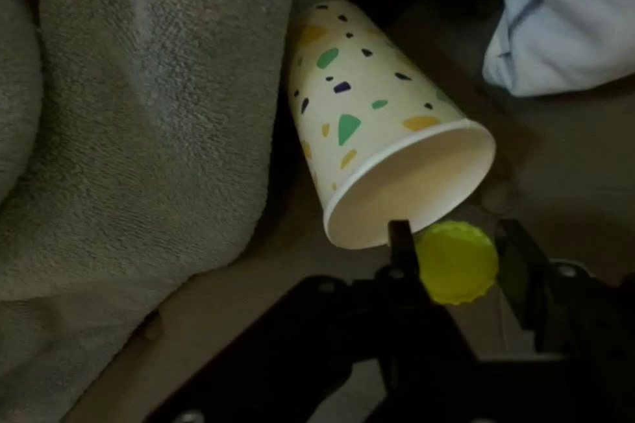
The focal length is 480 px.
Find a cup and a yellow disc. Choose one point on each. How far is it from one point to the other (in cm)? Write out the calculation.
Cup: pixel (397, 148), depth ≈ 18.9 cm
Yellow disc: pixel (455, 248), depth ≈ 16.9 cm
Difference in the image plane ≈ 4.2 cm
Depth difference = 18.9 - 16.9 = 2.0 cm
Total distance = √(difference in the image plane² + depth difference²) = √(4.2² + 2.0²) = 4.7 cm
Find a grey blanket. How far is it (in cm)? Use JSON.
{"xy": [117, 48], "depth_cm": 19.0}
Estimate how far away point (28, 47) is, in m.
0.176
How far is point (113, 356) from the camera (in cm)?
31.8
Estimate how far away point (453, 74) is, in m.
0.280
